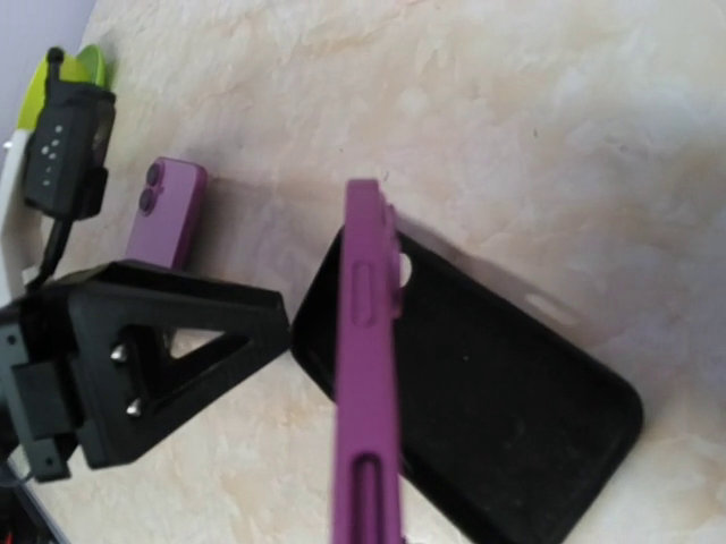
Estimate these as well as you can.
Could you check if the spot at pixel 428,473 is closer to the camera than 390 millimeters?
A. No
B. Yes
B. Yes
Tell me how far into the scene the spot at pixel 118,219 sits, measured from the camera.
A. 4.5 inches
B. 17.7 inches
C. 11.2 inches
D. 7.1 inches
B. 17.7 inches
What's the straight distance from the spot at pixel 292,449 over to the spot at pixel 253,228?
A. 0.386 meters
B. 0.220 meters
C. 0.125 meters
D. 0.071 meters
C. 0.125 meters
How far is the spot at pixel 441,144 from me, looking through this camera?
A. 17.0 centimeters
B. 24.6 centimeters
B. 24.6 centimeters
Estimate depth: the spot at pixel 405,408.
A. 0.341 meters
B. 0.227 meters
B. 0.227 meters
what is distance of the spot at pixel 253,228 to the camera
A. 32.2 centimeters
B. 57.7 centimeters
A. 32.2 centimeters
